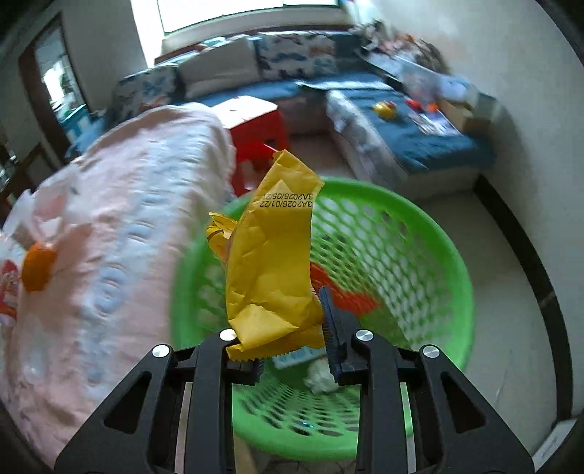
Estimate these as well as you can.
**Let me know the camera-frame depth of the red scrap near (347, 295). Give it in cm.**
31.7cm

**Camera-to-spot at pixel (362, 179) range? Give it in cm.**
104.4cm

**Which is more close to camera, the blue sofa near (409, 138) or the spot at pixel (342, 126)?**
the blue sofa near (409, 138)

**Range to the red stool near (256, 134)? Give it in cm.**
73.0cm

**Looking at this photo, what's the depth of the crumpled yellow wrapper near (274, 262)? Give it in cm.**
8.2cm

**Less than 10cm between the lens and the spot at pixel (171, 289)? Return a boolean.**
false

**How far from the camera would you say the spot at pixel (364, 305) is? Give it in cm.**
30.2cm

